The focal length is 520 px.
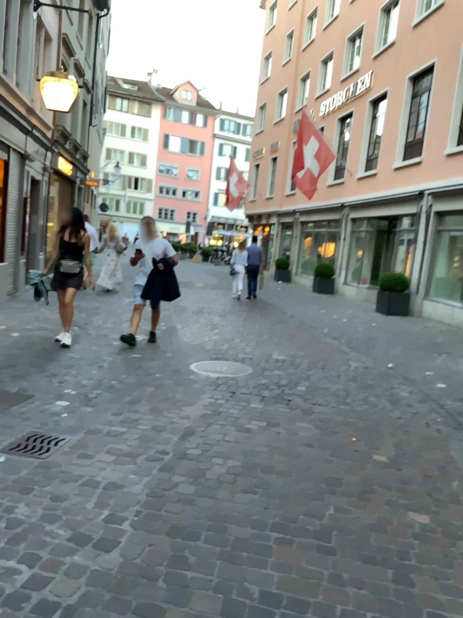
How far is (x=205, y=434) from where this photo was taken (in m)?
3.69

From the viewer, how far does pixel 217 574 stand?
6.95 ft

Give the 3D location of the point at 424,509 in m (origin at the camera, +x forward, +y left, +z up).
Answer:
(2.90, -1.09, -1.16)

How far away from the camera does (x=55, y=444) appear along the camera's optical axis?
3.28 m

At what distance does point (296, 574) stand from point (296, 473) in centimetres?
101

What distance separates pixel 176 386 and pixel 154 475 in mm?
1961

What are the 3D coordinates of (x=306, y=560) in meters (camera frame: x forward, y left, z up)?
(2.28, -0.33, -1.14)

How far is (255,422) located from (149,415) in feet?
2.72

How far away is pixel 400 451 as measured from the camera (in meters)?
3.73

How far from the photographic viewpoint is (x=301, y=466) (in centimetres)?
329

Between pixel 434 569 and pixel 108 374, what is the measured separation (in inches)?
135

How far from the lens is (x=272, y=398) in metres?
4.86

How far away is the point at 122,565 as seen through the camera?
6.97 ft

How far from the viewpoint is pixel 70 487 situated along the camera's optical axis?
8.92 feet

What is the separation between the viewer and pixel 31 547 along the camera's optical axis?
2174mm

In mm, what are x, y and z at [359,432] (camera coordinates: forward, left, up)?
(4051, -1007, -1016)
